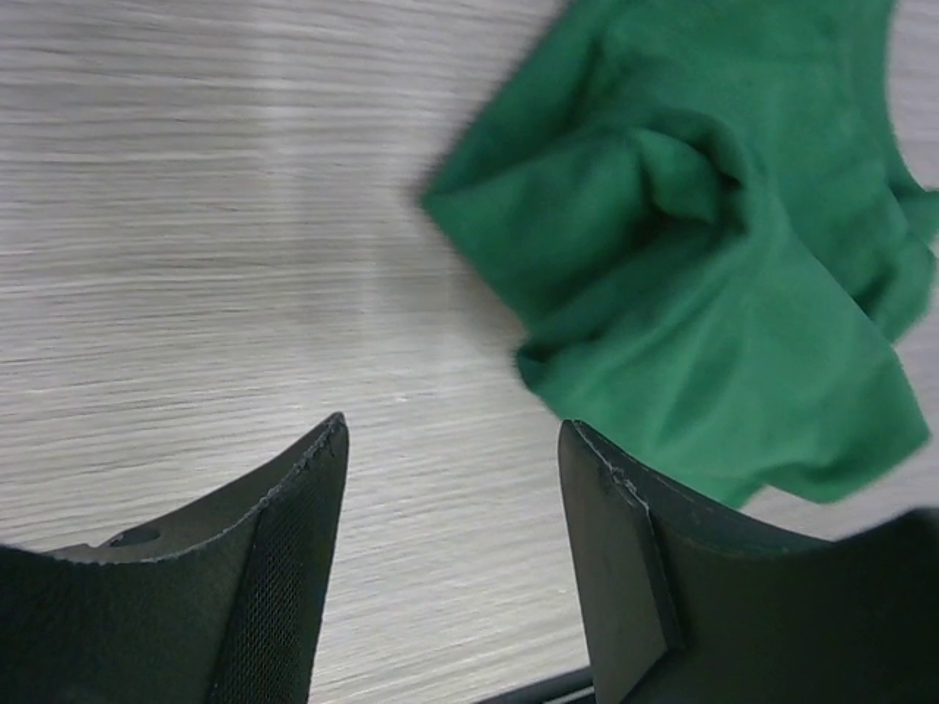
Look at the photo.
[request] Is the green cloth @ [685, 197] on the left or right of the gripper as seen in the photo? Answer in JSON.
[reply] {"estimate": "right"}
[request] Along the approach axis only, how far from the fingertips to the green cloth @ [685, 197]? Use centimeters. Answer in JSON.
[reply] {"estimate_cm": 7.6}
